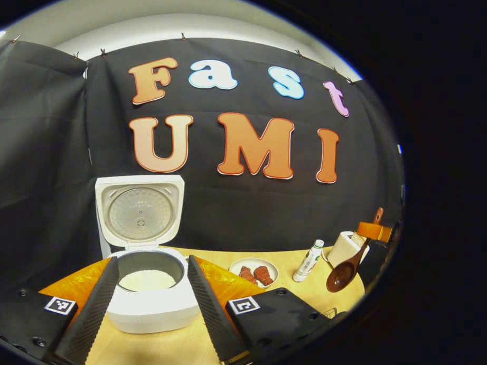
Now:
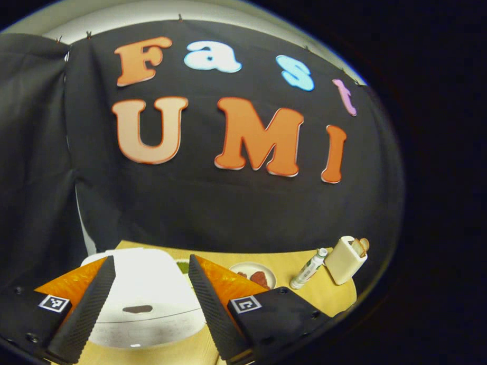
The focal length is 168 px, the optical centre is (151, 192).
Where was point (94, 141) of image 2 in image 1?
[113, 153]
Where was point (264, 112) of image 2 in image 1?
[258, 123]
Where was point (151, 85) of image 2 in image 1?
[161, 104]
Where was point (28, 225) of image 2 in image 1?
[52, 224]
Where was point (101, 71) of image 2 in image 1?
[117, 88]
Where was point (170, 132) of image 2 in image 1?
[179, 145]
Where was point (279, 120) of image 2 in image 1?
[272, 129]
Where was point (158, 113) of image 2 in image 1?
[168, 129]
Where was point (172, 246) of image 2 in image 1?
[182, 247]
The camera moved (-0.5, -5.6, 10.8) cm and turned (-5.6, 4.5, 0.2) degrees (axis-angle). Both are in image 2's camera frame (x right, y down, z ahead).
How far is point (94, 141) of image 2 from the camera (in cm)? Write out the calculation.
Match in image 1: (113, 153)
Lens distortion: too large to triangulate
Estimated depth ~ 81.5 cm
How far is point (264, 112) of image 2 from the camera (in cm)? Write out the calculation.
Match in image 1: (258, 123)
Lens distortion: too large to triangulate
Estimated depth ~ 46.8 cm
